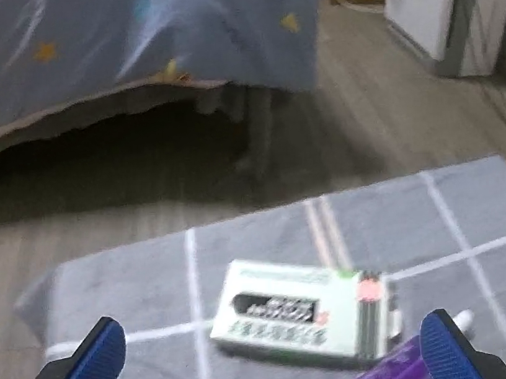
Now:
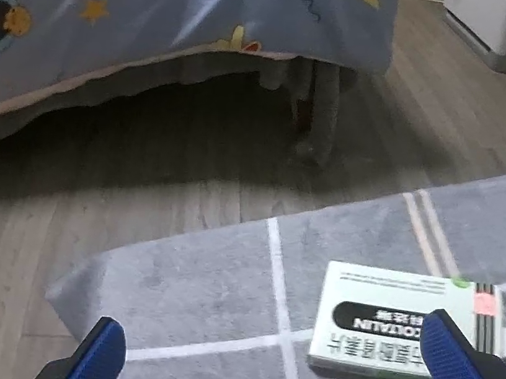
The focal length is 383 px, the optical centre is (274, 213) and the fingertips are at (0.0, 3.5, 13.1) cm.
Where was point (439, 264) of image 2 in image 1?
[333, 258]
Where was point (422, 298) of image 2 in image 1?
[309, 287]
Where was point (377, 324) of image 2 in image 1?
[269, 310]
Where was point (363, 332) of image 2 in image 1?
[257, 317]
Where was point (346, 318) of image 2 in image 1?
[242, 306]
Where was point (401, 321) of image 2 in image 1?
[289, 307]
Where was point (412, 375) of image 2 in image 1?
[299, 352]
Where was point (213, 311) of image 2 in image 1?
[141, 307]
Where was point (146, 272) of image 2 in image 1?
[89, 280]
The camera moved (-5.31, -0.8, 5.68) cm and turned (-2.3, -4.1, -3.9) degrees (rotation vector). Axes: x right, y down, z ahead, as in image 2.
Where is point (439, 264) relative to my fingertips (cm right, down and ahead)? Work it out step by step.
In image 1: (333, 258)
Lens distortion: too large to triangulate
Depth by eye ≈ 27.1 cm
Right of the camera ≈ 12.6 cm
Down from the camera ≈ 3.9 cm
Offset = (right, down, depth) − fingertips = (12.6, 3.9, 27.1) − (0.0, 3.5, 13.1) = (12.6, 0.4, 14.0) cm
Between the fingers? no
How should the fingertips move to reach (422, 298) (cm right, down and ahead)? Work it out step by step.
In image 1: (309, 287)
Lens distortion: too large to triangulate
Depth by eye ≈ 23.5 cm
Right of the camera ≈ 9.8 cm
Down from the camera ≈ 5.6 cm
Offset = (right, down, depth) − fingertips = (9.8, 5.6, 23.5) − (0.0, 3.5, 13.1) = (9.8, 2.1, 10.4) cm
Between the fingers? no
